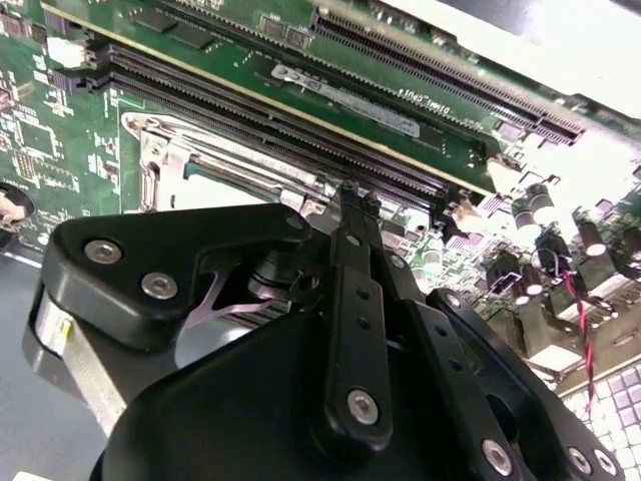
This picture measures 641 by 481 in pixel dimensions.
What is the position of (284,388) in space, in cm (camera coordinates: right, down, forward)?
(-0.6, 2.6, 6.8)

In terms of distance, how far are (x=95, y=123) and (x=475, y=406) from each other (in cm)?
17.2

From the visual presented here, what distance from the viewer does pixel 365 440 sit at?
0.06 metres

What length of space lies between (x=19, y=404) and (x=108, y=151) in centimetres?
12.7

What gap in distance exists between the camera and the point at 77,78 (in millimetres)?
132

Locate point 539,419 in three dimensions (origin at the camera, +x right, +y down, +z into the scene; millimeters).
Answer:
(47, 39, 85)

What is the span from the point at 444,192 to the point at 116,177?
14.5cm

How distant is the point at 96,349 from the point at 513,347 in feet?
0.55

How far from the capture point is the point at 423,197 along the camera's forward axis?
0.504 ft

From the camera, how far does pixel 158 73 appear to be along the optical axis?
140mm

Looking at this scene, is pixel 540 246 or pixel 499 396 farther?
pixel 540 246

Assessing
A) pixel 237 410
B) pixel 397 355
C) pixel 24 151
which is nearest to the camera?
pixel 237 410

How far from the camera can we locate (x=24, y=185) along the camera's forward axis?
0.654ft

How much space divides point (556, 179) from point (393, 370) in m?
0.10

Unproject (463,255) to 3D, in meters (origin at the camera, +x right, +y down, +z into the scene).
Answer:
(0.063, 0.007, 0.174)

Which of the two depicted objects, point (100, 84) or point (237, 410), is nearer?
point (237, 410)

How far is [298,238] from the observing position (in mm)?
112

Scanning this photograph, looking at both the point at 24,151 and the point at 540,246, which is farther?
the point at 24,151

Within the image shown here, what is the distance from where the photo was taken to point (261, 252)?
10.5cm

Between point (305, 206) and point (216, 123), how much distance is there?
0.05 m

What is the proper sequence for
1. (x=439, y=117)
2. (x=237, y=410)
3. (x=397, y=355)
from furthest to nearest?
(x=439, y=117)
(x=397, y=355)
(x=237, y=410)

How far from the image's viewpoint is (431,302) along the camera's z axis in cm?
11.8

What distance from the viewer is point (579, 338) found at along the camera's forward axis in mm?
165
